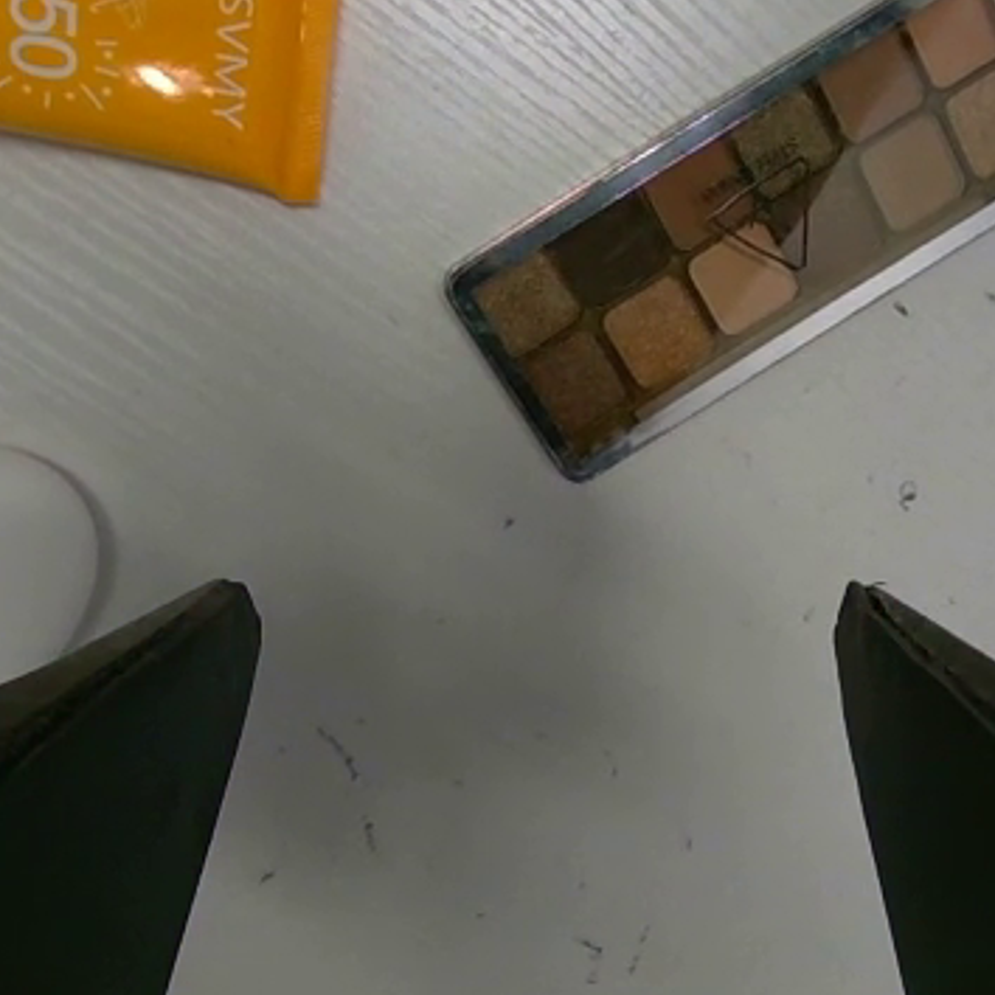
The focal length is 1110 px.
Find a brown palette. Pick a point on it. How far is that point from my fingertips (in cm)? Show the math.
Where the fingertips would meet: pixel (544, 608), depth ≈ 14.9 cm
Brown palette: pixel (605, 316), depth ≈ 22.8 cm
Ahead = object depth − fingertip depth = 22.8 − 14.9 = 7.9 cm
Right of the fingertips ≈ 0.9 cm
Down from the fingertips ≈ -5.2 cm
Straight-line distance = √(ahead² + right² + down²) = √(7.9² + 0.9² + (-5.2)²) = 9.5 cm
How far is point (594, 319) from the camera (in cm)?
22.8
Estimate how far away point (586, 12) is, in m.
0.21
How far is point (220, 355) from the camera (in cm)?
22.3
